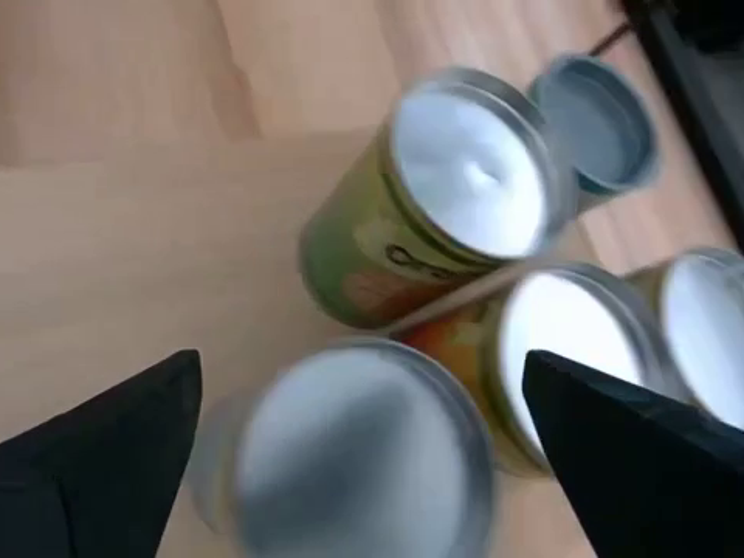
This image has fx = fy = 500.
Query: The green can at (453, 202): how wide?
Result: Approximately 5.9 centimeters.
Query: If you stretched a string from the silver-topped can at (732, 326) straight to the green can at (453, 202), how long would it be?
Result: Approximately 11.2 centimeters.
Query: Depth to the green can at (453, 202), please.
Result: Approximately 15.0 centimeters.
